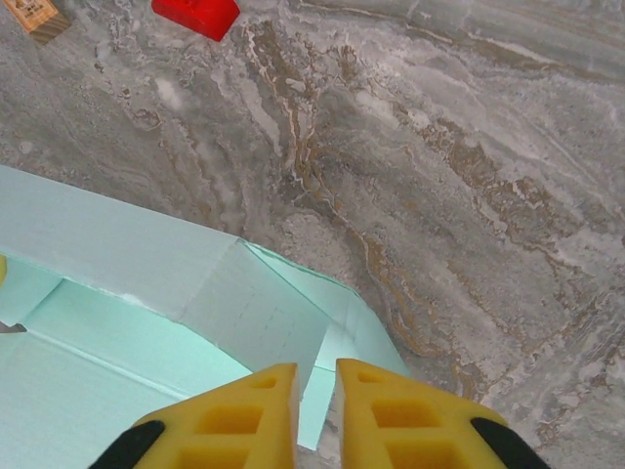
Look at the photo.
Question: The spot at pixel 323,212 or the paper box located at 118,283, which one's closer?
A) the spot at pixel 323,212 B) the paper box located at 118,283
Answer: B) the paper box located at 118,283

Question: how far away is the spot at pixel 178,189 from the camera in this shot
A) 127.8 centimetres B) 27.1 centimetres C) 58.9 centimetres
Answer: B) 27.1 centimetres

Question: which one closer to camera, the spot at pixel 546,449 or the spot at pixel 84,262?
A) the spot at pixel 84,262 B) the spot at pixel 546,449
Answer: A) the spot at pixel 84,262

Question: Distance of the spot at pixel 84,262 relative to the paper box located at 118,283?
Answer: 1.6 centimetres

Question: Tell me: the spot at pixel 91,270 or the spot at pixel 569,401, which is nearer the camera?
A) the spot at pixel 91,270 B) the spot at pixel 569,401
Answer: A) the spot at pixel 91,270

